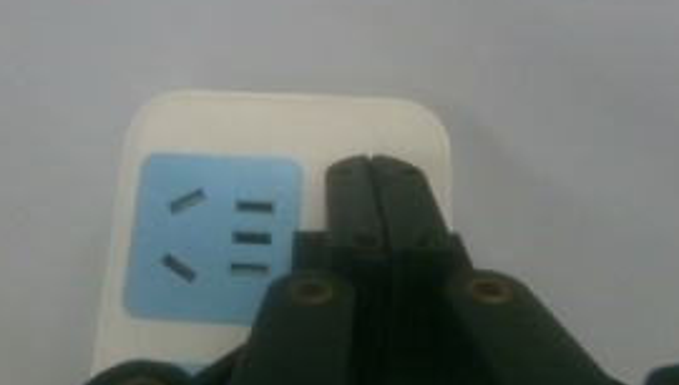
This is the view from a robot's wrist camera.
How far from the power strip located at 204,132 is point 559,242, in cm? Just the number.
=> 9.4
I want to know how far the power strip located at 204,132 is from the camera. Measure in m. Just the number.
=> 0.118
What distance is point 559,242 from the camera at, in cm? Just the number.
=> 14.4
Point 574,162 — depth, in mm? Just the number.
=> 148
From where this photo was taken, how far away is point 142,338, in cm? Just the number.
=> 11.0
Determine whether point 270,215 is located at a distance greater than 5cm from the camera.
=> yes
